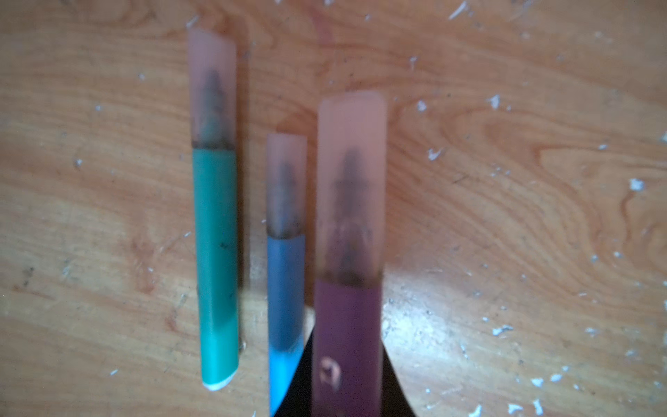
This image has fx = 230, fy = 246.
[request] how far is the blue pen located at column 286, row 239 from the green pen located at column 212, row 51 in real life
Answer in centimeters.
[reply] 6.9 centimeters
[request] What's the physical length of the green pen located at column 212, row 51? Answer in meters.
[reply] 0.134 meters
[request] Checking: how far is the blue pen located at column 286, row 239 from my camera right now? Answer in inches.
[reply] 3.5 inches
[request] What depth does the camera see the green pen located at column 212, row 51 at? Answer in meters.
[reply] 0.083 meters
